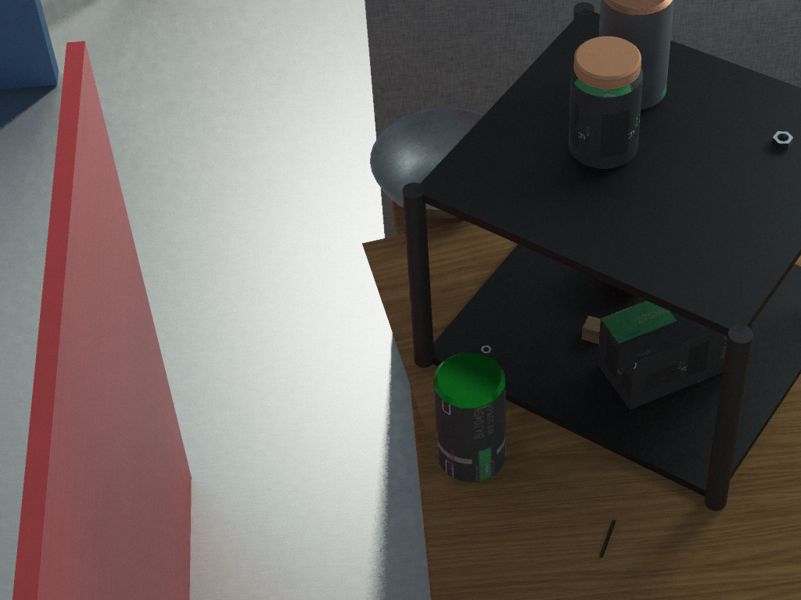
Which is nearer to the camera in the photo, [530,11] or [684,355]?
[684,355]

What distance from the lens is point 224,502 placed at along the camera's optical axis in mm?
2358

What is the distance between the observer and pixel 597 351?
66.68 inches

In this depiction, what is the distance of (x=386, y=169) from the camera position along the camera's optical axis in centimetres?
186.5

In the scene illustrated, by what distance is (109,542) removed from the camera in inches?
66.27

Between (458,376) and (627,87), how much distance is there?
0.30 meters

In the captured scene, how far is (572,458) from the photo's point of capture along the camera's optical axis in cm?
161.9

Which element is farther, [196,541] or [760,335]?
[196,541]

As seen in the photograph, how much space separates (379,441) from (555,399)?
31.08 inches

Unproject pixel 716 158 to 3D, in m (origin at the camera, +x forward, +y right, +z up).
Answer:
(1.539, 0.289, 0.129)

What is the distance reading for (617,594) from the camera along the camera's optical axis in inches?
59.65

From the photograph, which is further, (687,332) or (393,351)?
(393,351)

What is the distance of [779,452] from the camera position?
161.1 cm

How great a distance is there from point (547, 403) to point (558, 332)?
94 millimetres

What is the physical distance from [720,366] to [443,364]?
11.68 inches

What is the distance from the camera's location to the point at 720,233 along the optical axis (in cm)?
147.6

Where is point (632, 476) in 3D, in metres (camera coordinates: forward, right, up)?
(1.601, 0.221, -0.169)
